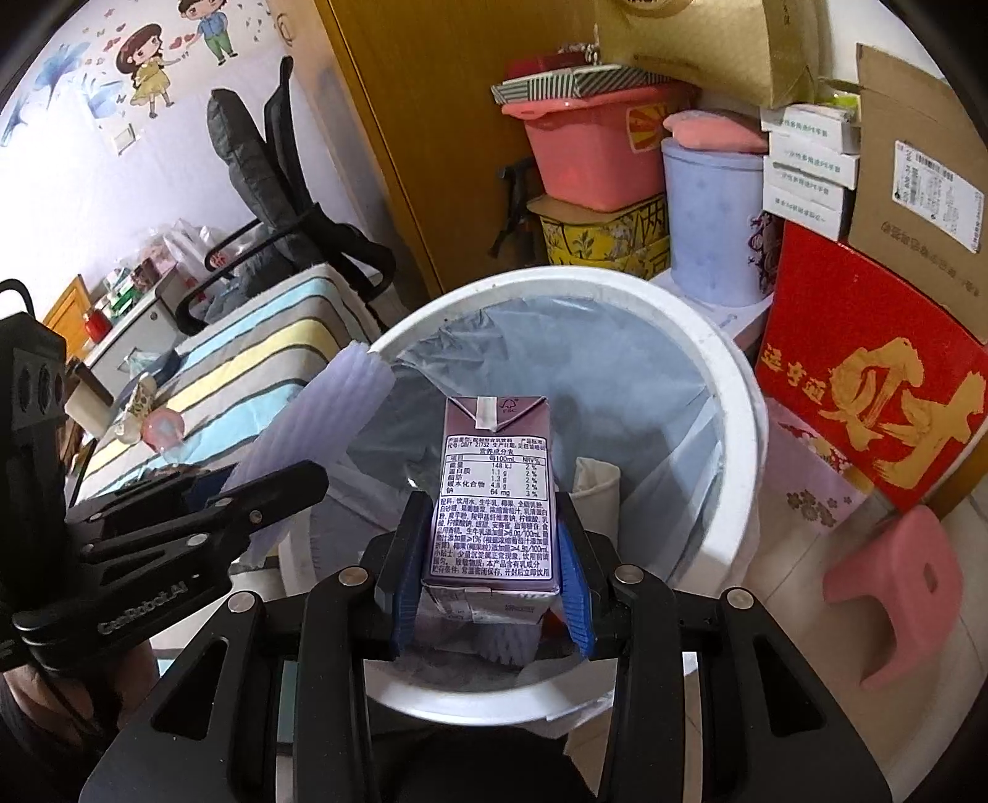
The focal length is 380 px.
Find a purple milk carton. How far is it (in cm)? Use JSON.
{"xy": [494, 482], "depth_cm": 10.6}
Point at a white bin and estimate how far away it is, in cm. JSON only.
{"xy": [741, 396], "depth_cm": 11.8}
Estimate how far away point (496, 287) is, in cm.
23.6
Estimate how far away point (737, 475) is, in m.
0.104
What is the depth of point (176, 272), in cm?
81.0
